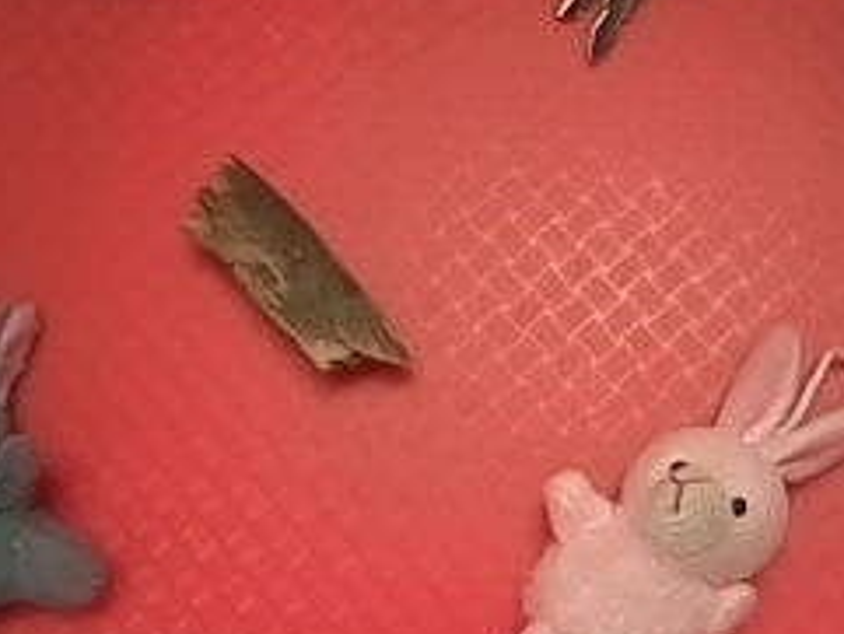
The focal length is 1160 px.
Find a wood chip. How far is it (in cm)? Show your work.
Location: (239, 222)
Edges: (206, 186), (377, 362)
Size in the image = √((377 − 206)² + (362 − 186)²) = 245 px
Physical size ≈ 6.1 cm
Distance from the camera = focal length × physical size / size in the image = 1160 × 6.1 / 245 = 28.9 cm
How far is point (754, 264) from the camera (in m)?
0.28
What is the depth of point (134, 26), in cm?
29.8
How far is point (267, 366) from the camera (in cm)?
28.8
